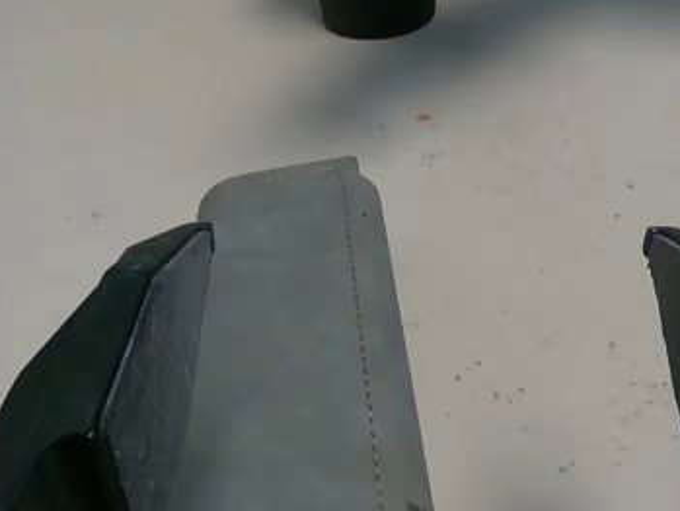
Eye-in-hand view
> Tell me whether the point at <36, 67> is closer to the camera than the point at <398, 201>. (yes/no)
no
> What's the as-the-crow-flies distance from the point at <398, 201> to the point at <59, 422>? Use a full sentence.
A straight line from the point at <398, 201> to the point at <59, 422> would be 19.9 cm long.
> Can you measure the point at <36, 67> to the point at <456, 235>? Use a full sentence.
The estimated distance from the point at <456, 235> to the point at <36, 67> is 26.0 cm.
> What's the range from the camera to the point at <178, 119>? Use a full sentence.
Along the camera's viewing axis, the point at <178, 119> is 33.3 cm out.
> closer to camera: the point at <460, 305> or the point at <517, 174>? Use a full sentence.
Looking at the point at <460, 305> and the point at <517, 174>, what sits nearer the lens is the point at <460, 305>.
> Depth to the point at <456, 235>, please. Use a full sentence.
The z-distance from the camera to the point at <456, 235> is 25.1 cm.
> At what distance from the camera does the point at <59, 422> appear? Use a full sentence.
In camera coordinates, the point at <59, 422> has a depth of 7.9 cm.
